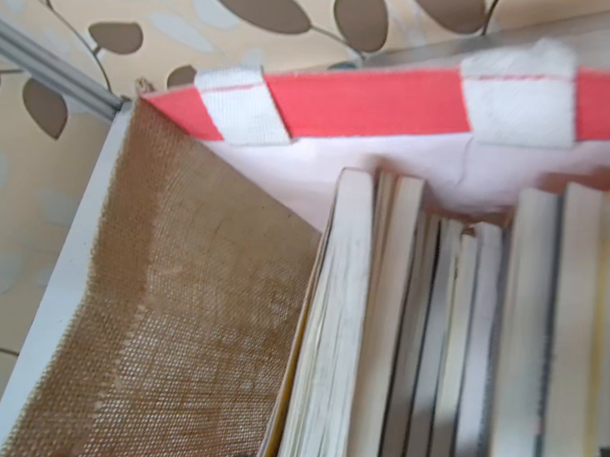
Q1. I need the actual distance from the spot at pixel <497, 163> to the spot at pixel <458, 431>, not the on-screen one. A rough figure will do.
A1. 11 cm

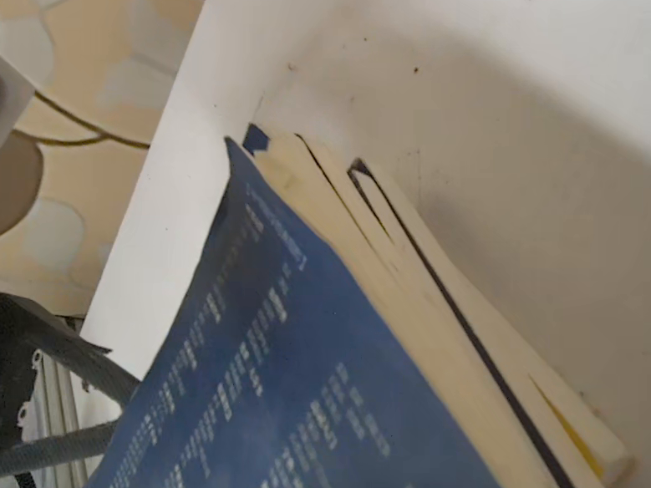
Q2. I need the actual distance from the spot at pixel <613, 216> to the spot at pixel <561, 399>, not the on-screen one. A rough figure will do.
A2. 5 cm

